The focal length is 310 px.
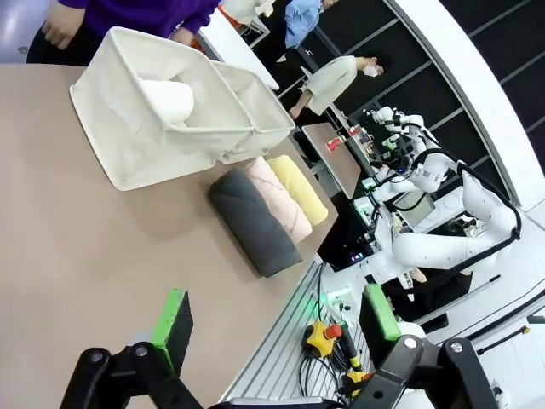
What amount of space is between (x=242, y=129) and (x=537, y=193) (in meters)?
4.638

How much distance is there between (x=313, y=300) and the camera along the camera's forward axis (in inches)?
39.41

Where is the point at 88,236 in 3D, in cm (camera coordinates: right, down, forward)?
(-22.9, 3.4, 33.8)

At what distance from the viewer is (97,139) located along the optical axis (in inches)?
16.06

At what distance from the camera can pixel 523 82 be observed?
2.958 metres

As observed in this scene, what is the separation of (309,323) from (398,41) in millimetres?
4338

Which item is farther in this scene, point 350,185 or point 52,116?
point 350,185

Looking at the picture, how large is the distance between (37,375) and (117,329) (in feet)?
0.381

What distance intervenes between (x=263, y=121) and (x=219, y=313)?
61.5 cm

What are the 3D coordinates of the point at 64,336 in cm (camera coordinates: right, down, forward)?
(-21.5, 13.2, 25.0)

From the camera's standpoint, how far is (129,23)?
0.624 m

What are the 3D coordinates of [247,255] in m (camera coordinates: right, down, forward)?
(-0.047, 0.087, 0.585)

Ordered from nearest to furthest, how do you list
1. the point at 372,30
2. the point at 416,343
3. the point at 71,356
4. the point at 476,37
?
the point at 416,343, the point at 71,356, the point at 476,37, the point at 372,30

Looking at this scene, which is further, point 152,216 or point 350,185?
point 350,185

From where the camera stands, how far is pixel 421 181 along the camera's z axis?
1.111 metres

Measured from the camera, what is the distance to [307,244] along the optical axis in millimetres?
824

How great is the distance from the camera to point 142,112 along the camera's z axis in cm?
36.7

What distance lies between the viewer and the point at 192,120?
2.097 feet

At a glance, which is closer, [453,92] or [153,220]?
[153,220]

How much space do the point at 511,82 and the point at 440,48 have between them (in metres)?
1.124

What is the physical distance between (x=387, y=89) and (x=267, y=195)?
409.4 cm

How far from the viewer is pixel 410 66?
12.427 feet

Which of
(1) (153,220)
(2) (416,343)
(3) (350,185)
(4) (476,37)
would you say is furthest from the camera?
(4) (476,37)
